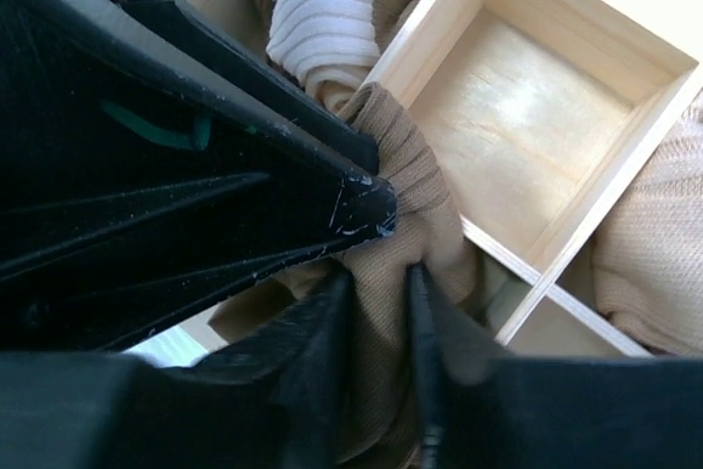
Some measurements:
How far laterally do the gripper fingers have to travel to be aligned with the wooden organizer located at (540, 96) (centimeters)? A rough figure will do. Right: 6 cm.
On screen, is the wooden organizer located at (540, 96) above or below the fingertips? Above.
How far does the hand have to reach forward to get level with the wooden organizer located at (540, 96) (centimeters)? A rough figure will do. 7 cm.
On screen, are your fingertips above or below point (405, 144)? Below.
